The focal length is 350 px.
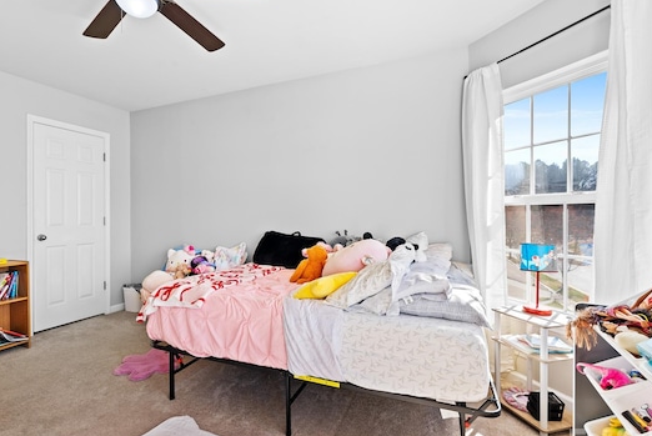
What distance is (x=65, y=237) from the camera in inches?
143

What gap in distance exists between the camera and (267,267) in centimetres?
321

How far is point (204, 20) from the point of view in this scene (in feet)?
8.13

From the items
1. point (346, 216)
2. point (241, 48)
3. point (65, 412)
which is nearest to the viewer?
point (65, 412)

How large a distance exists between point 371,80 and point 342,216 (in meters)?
1.30

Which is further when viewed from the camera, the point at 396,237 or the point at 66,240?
the point at 66,240

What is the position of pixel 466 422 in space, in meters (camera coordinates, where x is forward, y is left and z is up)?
(1.63, -0.65, -0.96)

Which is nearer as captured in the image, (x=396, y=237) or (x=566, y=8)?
(x=566, y=8)

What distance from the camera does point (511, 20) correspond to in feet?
8.81

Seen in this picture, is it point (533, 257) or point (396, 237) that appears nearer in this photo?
point (533, 257)

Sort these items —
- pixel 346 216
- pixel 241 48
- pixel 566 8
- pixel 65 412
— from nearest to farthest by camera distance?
1. pixel 65 412
2. pixel 566 8
3. pixel 241 48
4. pixel 346 216

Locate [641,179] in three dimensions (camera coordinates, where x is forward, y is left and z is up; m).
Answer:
(1.75, -1.45, 0.17)

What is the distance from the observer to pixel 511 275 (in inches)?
107

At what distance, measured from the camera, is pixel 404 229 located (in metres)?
3.22

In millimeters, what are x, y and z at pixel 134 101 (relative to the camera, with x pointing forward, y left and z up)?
(4054, 2304, 1386)

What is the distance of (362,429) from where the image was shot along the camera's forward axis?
1913 mm

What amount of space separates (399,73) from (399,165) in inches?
32.6

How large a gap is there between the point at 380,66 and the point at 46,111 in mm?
3446

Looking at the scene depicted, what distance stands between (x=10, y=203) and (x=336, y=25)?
3.44 metres

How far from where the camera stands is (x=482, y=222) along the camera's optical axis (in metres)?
2.72

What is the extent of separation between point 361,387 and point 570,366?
4.70ft

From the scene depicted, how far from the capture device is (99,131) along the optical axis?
401cm

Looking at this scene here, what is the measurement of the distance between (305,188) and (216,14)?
1.70 meters
